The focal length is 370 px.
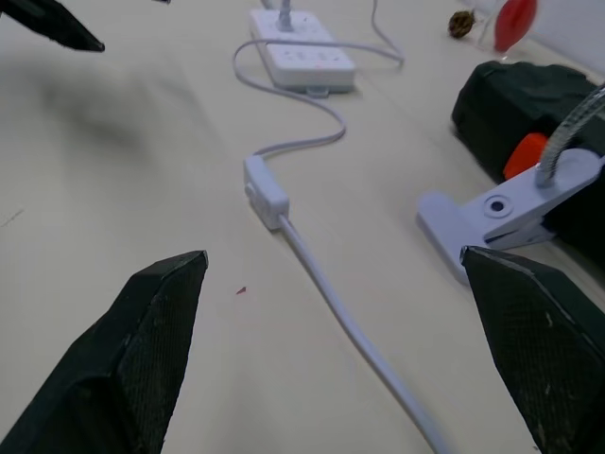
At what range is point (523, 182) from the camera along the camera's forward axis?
0.26 m

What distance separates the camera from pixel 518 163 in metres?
0.30

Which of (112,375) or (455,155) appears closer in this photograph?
(112,375)

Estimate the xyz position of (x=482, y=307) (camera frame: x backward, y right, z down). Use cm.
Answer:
(-9.3, 4.6, 2.0)

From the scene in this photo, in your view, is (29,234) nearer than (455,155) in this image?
Yes

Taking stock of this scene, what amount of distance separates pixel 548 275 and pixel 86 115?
13.61 inches

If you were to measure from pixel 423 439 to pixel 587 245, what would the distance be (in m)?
0.20

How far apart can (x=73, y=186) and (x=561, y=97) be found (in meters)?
0.39

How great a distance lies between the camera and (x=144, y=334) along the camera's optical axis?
64mm

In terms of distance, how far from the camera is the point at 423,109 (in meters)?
0.41

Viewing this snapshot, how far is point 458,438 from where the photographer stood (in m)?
0.18

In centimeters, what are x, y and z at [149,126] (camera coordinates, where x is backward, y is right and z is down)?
(-31.4, -12.5, -8.5)

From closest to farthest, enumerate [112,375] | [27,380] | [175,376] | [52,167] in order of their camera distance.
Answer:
1. [112,375]
2. [175,376]
3. [27,380]
4. [52,167]

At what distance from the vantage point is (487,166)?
34.8 centimetres

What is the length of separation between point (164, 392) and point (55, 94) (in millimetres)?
352

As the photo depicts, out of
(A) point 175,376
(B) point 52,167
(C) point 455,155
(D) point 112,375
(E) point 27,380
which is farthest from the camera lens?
(C) point 455,155

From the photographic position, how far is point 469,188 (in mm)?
323

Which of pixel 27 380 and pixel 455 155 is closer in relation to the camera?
pixel 27 380

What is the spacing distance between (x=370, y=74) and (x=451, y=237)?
275 mm

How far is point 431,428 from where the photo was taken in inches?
7.01

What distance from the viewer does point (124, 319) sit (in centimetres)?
6.4

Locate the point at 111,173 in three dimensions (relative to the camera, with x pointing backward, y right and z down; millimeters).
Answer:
(-269, -135, -39)

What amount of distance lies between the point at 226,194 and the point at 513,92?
0.26 m
